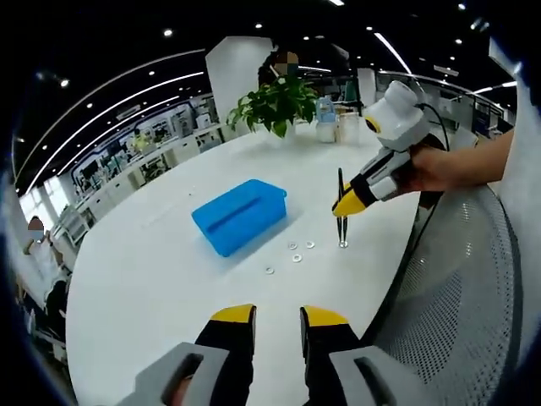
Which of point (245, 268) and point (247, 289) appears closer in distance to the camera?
point (247, 289)

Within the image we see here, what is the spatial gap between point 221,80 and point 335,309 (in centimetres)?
354.4

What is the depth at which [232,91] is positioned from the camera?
242.6 cm

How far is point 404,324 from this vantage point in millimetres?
153

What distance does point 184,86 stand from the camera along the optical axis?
3402mm

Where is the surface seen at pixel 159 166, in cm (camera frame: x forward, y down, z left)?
(351.4, -128.1, 298.3)

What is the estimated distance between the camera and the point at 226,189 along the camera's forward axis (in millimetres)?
507

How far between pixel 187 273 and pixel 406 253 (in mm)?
381

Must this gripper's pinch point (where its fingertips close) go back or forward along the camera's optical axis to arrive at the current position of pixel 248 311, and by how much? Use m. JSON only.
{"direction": "back", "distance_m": 0.026}

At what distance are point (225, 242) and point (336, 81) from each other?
6.120 meters

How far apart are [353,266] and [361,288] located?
3.9 cm

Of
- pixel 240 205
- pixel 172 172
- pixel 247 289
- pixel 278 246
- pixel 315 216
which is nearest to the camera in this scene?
pixel 247 289

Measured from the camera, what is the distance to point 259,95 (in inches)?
23.22

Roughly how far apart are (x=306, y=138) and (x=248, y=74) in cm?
237.1

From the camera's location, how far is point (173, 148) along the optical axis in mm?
2022

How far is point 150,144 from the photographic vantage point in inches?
123.81

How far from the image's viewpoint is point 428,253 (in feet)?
0.721

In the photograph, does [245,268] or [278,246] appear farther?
[278,246]

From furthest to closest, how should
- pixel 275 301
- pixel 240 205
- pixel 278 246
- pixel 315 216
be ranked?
pixel 240 205 → pixel 315 216 → pixel 278 246 → pixel 275 301

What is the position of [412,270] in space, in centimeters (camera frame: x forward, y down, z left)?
(21.0, 7.9, -20.2)

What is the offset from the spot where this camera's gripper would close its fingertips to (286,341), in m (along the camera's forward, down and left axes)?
(0.061, 0.088, -0.004)

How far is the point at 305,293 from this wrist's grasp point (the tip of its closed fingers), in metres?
0.122

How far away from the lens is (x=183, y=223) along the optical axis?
41.1 cm

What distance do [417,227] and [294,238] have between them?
242 millimetres

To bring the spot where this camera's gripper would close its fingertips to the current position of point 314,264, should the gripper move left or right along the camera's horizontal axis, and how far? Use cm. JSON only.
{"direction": "right", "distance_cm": 4.7}

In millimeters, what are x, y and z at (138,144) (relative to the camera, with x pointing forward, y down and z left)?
(3155, -1879, 3614)

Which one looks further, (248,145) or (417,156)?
(248,145)
